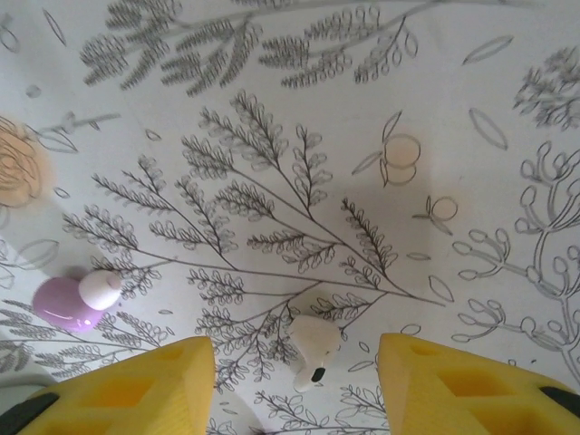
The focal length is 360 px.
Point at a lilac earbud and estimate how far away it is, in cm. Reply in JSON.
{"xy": [71, 304], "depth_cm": 11.0}
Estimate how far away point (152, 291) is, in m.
0.120
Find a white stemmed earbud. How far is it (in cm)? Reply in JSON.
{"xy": [314, 335], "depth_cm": 10.9}
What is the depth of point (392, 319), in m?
0.112
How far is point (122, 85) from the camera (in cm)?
9.6
